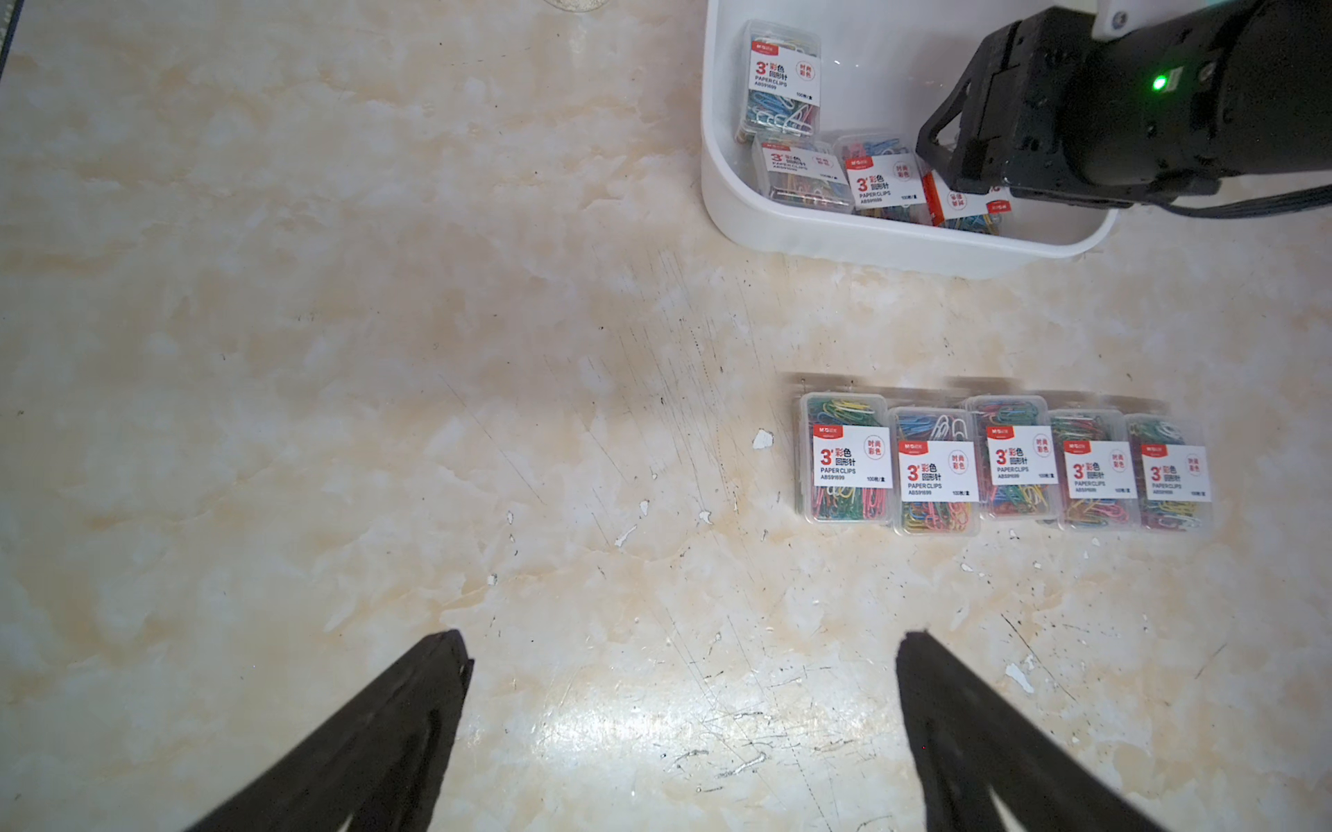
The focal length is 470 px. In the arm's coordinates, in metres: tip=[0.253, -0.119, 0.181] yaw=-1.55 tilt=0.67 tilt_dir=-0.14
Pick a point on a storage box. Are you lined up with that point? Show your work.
Storage box: pixel (864, 240)
Where the gripper would land, going straight down: (631, 560)
Error right in the image: about 0.127 m
Error up in the image: about 0.164 m
Image right, in the arm's axes = (cos(yaw), sin(yaw)) = (cos(-1.55), sin(-1.55)) = (0.021, -1.000)
Image up, in the arm's axes = (-sin(yaw), cos(yaw)) = (1.000, 0.021)
Move = error right * image right + error up * image up = 0.127 * (0.021, -1.000) + 0.164 * (1.000, 0.021) = (0.167, -0.124) m
Goal = tip + move = (0.253, -0.119) + (0.167, -0.124) = (0.420, -0.243) m
Length of the move = sqrt(0.167^2 + (-0.124)^2) = 0.208 m
Lined up (within 0.02 m)? 0.208 >= 0.02, so no
